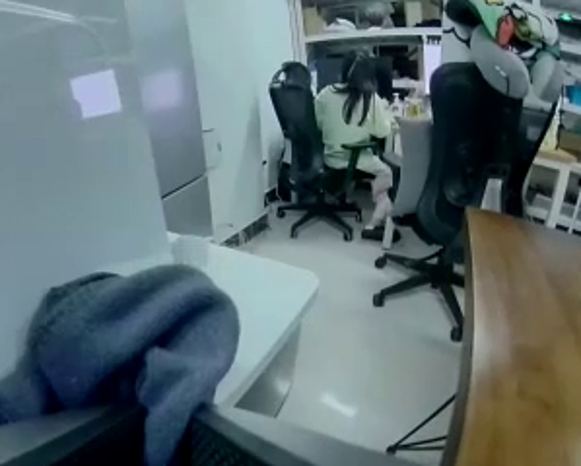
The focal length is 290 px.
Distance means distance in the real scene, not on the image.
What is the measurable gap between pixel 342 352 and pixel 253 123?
1.432m

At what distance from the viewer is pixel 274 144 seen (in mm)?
2521

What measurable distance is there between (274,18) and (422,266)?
219.1 centimetres

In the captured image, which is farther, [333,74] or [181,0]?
[333,74]

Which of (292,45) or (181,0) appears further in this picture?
(292,45)

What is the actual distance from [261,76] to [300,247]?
4.106 feet

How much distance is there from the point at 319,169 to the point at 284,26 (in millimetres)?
1585

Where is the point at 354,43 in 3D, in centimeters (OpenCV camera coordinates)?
(70.9, -175.7, 270.9)

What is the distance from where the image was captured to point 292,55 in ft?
8.728

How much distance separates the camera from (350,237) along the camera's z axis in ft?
6.904

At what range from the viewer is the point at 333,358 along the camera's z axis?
1.183 m

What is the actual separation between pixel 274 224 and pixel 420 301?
46.29 inches

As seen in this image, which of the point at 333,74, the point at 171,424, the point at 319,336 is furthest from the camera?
the point at 333,74

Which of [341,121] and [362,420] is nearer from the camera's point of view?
[362,420]

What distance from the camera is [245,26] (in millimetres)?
1634

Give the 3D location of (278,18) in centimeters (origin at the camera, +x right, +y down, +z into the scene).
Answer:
(3.3, -183.7, 233.9)

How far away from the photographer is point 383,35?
7.942ft

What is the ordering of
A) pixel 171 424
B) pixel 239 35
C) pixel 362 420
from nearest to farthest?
pixel 171 424 < pixel 362 420 < pixel 239 35

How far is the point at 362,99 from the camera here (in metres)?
1.836

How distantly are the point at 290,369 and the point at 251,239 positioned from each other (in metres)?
1.198

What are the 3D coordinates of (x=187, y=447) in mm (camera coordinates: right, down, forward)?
(-29, 73, 81)

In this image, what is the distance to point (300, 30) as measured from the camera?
8.389 feet

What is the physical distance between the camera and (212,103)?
146.4 centimetres
